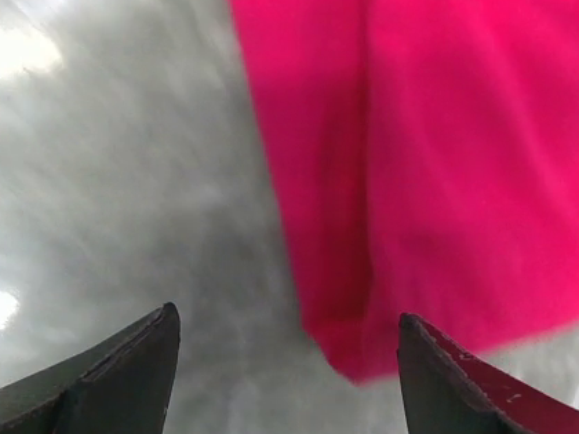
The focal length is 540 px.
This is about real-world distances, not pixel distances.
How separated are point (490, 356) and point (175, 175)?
13.9 cm

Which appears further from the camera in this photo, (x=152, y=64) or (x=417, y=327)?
(x=152, y=64)

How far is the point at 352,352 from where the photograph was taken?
0.581 ft

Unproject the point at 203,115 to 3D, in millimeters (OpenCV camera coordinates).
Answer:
(-25, -29, 159)

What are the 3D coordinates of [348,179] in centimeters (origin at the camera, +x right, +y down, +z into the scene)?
(1.8, -1.2, 17.1)

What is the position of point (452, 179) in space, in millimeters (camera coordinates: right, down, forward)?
(50, -11, 165)

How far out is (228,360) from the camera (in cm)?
17.4

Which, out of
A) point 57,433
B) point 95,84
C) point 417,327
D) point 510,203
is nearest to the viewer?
point 57,433

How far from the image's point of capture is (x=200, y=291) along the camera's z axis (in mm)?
168

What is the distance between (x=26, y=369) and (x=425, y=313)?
0.12 meters

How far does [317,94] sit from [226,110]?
0.090 feet

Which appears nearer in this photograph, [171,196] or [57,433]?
[57,433]

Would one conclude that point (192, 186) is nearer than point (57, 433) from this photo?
No

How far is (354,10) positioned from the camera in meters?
0.16

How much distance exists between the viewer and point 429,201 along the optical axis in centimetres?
16.4

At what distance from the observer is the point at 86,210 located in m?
0.15

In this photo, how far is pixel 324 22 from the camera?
161 mm

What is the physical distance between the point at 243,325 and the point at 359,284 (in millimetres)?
40

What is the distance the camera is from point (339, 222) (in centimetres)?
17.3

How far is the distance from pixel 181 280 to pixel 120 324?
22mm

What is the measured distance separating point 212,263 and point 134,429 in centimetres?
6.4

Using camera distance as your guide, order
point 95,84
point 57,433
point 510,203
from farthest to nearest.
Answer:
1. point 510,203
2. point 95,84
3. point 57,433

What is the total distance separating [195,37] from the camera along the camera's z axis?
0.15 meters
